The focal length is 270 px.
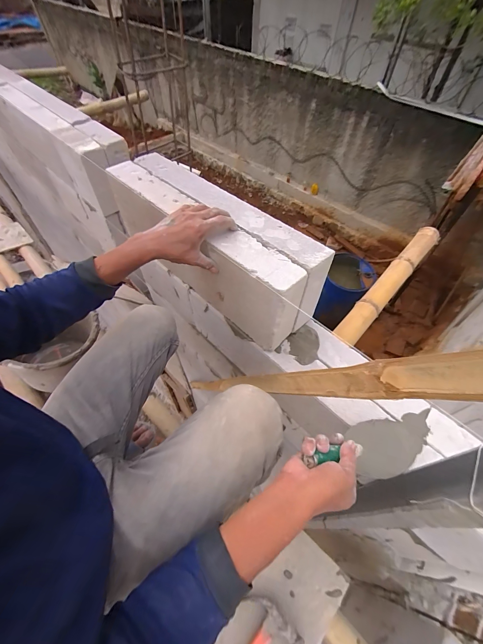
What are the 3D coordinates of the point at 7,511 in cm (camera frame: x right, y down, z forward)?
(-16.7, 13.5, 19.4)

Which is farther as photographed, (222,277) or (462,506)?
(222,277)

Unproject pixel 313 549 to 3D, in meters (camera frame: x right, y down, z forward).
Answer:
(0.157, 0.496, 0.592)

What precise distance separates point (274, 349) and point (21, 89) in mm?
1412

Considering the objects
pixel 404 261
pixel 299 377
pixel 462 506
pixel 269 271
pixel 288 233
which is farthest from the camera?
pixel 404 261

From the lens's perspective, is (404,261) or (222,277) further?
(404,261)

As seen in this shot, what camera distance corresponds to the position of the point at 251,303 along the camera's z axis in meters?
0.536

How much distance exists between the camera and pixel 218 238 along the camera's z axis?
1.749ft

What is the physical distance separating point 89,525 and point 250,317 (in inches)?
15.99

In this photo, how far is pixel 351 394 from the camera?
0.338 meters

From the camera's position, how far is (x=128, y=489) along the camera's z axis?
409 millimetres

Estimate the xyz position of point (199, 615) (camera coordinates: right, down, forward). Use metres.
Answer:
(-0.043, 0.305, 0.283)

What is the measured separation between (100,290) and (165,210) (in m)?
0.246

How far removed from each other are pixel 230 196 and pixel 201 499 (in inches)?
23.41

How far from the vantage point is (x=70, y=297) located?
1.462ft

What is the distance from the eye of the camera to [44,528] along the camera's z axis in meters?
0.218

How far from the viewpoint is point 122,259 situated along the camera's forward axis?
0.458m

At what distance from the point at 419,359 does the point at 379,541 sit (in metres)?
0.804

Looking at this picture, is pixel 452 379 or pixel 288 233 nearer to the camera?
pixel 452 379

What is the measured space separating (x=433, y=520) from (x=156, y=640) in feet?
1.171

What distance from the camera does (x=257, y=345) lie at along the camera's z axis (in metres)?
0.627

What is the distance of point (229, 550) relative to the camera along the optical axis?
0.317 meters

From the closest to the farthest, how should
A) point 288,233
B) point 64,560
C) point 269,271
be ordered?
point 64,560 → point 269,271 → point 288,233
